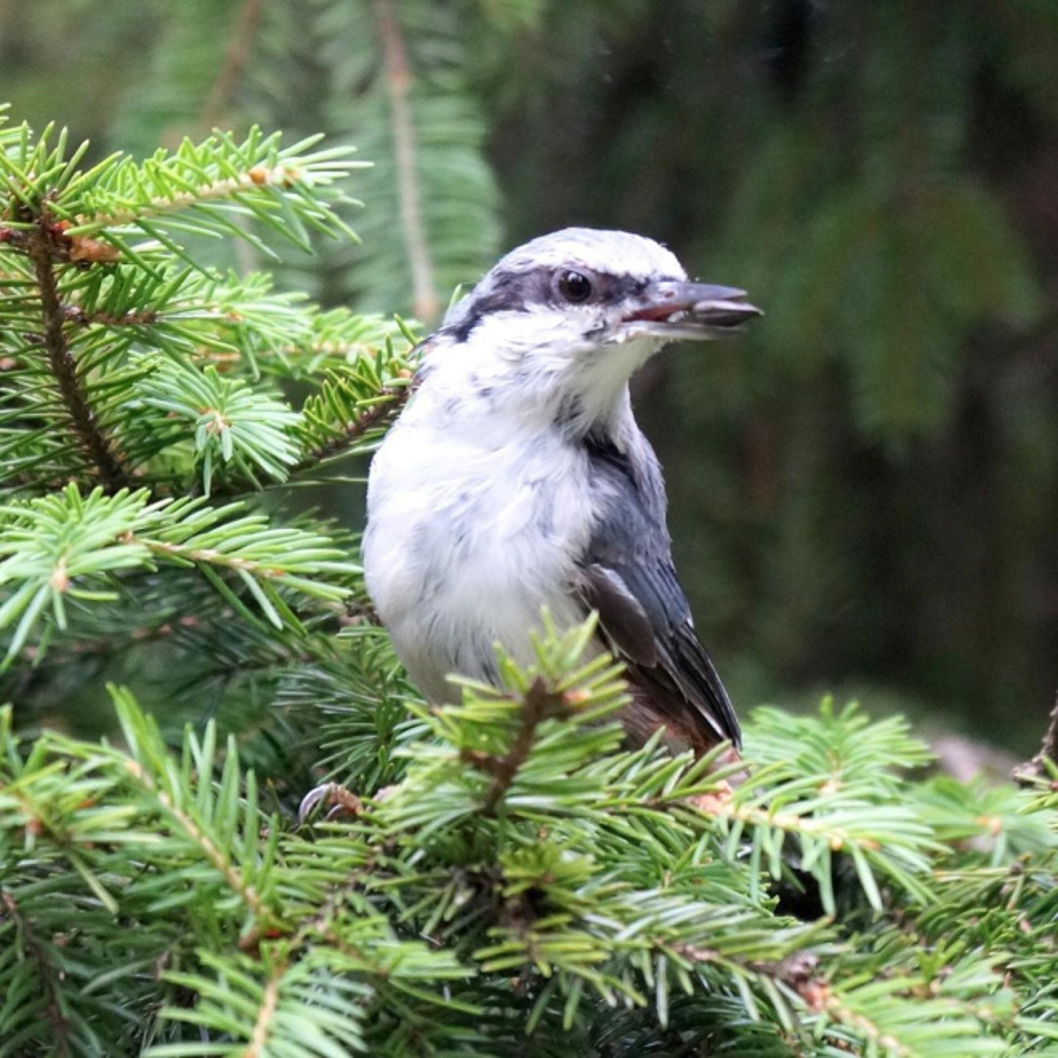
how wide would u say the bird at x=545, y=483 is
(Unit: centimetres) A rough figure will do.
around 5 centimetres
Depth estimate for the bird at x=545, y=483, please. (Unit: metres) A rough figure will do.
around 0.36 metres
